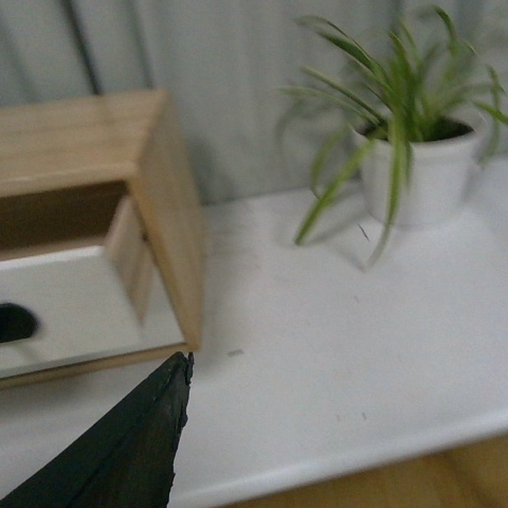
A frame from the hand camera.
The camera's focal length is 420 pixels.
How far past the fingertips, in the pointing direction, is the drawer seen at (x=55, y=313)?
Approximately 13.4 cm
How far left or right of the fingertips is the drawer seen at (x=55, y=313)?
Left 16.8 cm
